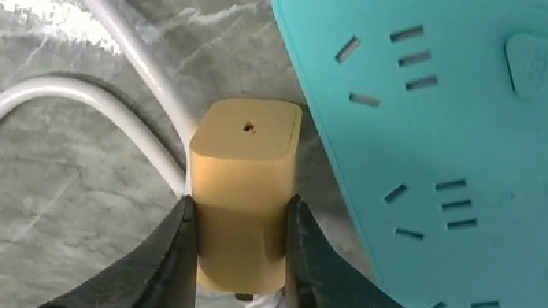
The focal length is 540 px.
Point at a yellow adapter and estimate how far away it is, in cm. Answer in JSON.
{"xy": [245, 141], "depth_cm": 13.9}
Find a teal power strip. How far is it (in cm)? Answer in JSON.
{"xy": [499, 101], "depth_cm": 12.5}
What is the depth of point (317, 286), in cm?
8.8
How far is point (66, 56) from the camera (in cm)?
16.8
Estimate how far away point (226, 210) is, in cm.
13.8
